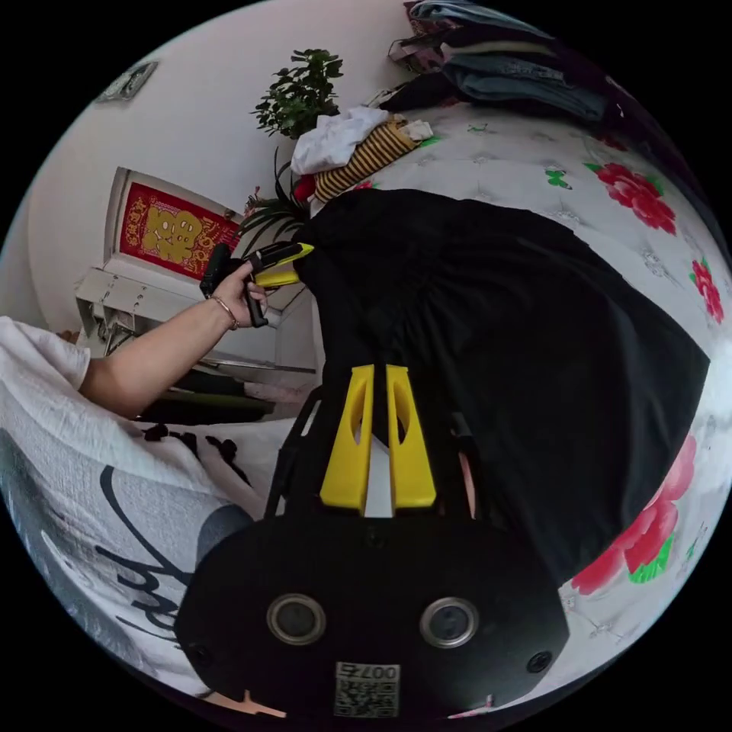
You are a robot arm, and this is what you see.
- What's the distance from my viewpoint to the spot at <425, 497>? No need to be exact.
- about 0.06 m
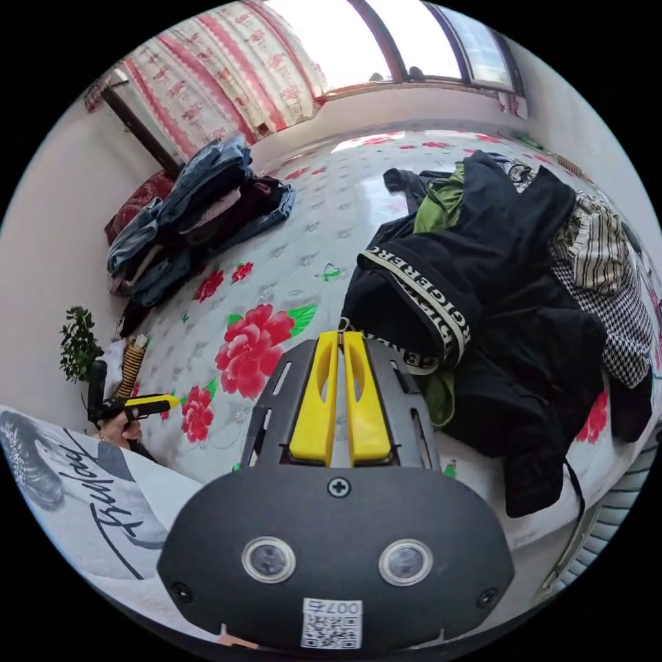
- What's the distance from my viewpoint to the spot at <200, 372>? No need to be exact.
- about 0.36 m
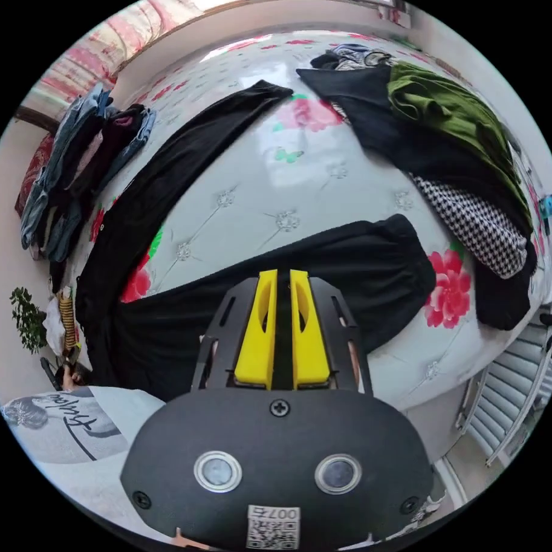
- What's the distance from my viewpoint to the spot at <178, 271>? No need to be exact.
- about 0.25 m
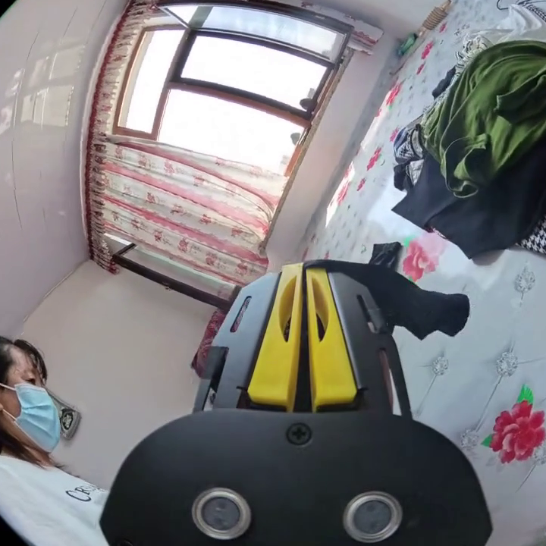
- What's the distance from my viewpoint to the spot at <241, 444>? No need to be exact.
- about 0.04 m
